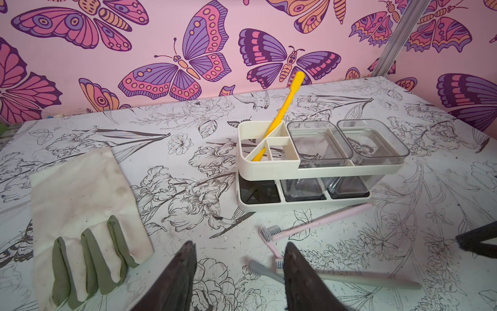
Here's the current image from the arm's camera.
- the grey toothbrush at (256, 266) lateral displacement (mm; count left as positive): -22
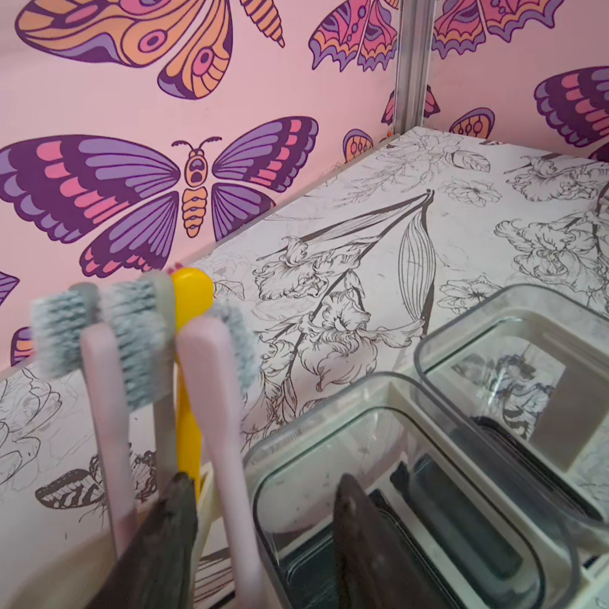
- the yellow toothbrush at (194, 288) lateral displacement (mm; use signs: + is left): +18
